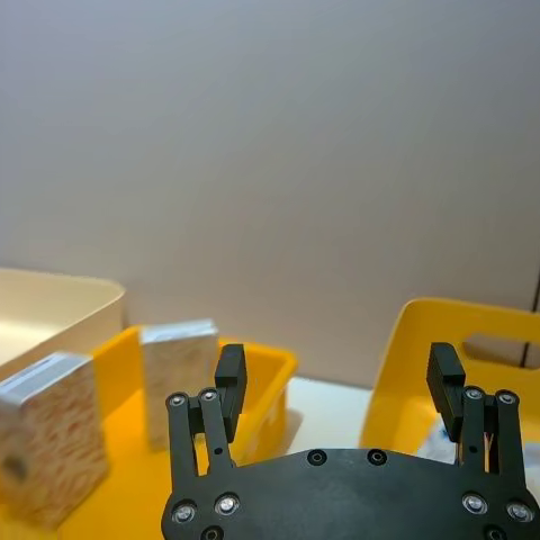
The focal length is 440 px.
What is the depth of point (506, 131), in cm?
39.9
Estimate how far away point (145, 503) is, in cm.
32.0
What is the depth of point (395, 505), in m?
0.108
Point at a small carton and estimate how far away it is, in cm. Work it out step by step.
Location: (43, 421)
Edges: (32, 364), (65, 517)
Span in pixels = √((65 − 32)² + (517 − 364)²) = 157 px
True span ≈ 10.7 cm
Depth = focal length × true span ÷ span in pixels = 440 × 10.7 ÷ 157 = 30.0 cm
